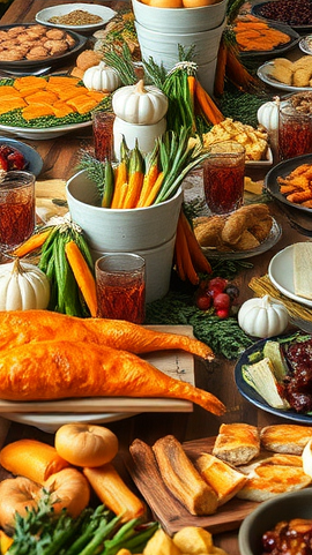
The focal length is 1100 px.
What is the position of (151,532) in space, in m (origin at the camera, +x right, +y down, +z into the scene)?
(0.00, 0.31, 1.36)

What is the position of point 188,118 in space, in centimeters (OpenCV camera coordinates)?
(7, -32, 223)

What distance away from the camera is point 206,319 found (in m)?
1.93

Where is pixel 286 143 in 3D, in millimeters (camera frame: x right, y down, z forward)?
(305, -315, 2584)

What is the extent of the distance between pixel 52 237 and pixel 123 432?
40 cm

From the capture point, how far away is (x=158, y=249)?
75.4 inches

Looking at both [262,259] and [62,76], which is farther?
[62,76]

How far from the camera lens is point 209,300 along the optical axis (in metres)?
1.96

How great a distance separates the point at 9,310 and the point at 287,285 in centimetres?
53

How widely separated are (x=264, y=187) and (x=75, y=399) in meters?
0.96

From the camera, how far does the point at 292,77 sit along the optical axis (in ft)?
9.96

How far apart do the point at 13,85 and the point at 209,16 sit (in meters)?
0.62

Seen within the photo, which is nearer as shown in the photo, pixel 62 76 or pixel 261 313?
pixel 261 313

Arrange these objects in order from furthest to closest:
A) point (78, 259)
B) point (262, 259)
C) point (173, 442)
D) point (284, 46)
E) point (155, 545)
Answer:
1. point (284, 46)
2. point (262, 259)
3. point (78, 259)
4. point (173, 442)
5. point (155, 545)

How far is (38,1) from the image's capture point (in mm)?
3830

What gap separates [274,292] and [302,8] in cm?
180

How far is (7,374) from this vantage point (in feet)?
5.18

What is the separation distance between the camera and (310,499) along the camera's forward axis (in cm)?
139

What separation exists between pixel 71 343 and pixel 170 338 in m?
0.18

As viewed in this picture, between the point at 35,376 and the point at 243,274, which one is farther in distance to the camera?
the point at 243,274

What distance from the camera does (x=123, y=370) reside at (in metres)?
1.61

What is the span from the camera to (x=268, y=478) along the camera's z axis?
1473 millimetres

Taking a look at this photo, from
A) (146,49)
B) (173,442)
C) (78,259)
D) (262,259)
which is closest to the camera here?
(173,442)
